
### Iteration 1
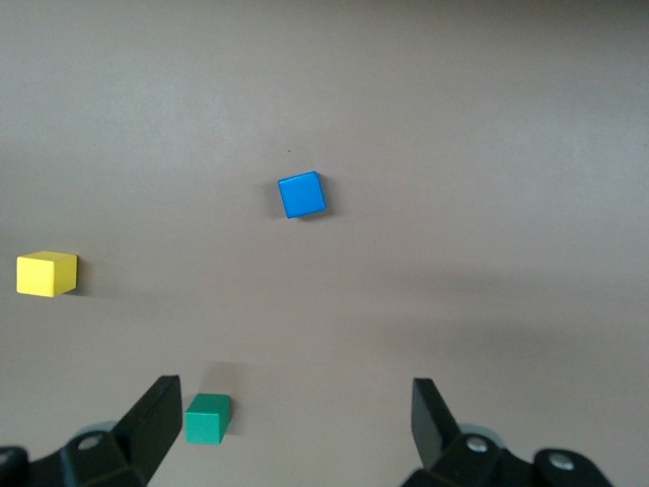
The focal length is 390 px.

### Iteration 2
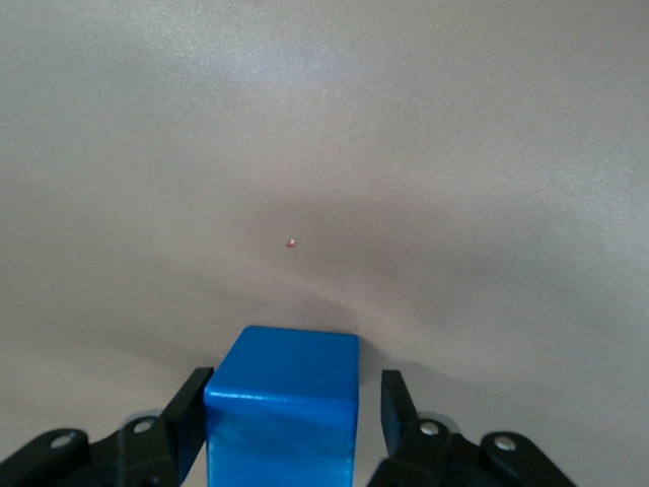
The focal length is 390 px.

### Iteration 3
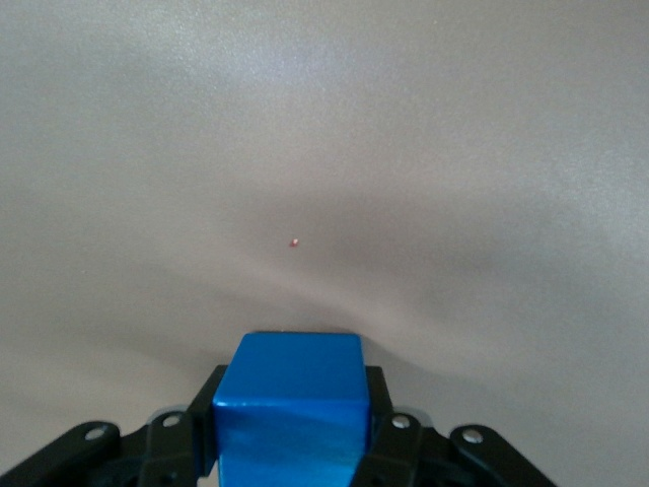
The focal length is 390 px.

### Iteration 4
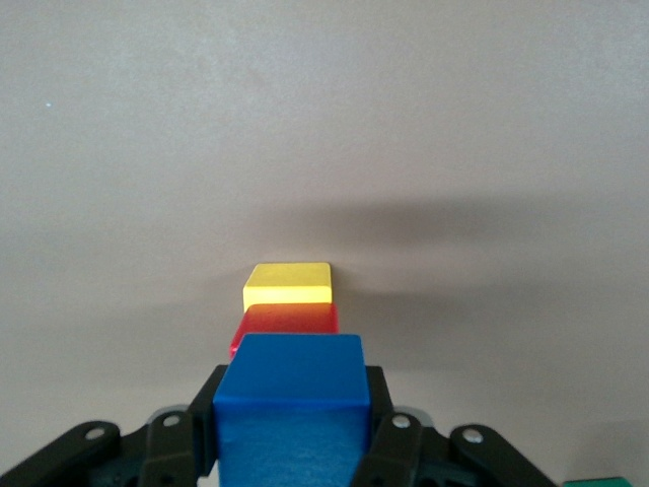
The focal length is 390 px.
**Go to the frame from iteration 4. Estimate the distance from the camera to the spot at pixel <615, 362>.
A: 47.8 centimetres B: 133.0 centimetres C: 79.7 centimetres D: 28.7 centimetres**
D


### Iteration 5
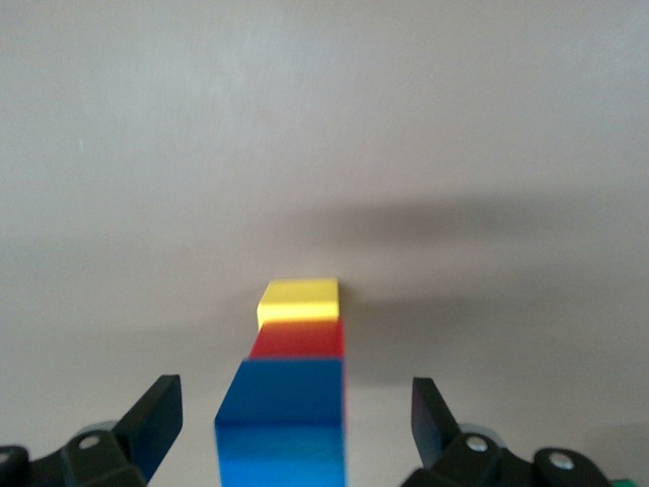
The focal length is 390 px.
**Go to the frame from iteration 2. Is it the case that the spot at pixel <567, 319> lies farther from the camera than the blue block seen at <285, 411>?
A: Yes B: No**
A

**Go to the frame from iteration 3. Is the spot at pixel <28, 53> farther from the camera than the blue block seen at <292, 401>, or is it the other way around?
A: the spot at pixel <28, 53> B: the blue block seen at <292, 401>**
A

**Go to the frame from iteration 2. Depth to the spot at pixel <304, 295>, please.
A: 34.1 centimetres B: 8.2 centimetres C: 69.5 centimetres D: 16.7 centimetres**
D

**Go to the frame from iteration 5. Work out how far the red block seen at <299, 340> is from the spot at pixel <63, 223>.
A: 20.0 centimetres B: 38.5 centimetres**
A

